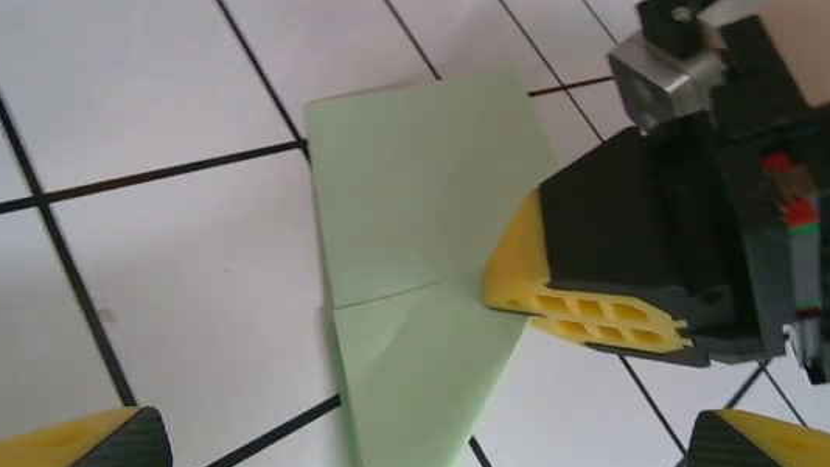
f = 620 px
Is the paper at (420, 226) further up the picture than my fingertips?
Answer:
yes
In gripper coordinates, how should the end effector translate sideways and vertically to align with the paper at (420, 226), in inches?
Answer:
0.1 inches left; 2.1 inches down
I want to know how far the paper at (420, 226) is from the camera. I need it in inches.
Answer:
10.6 inches
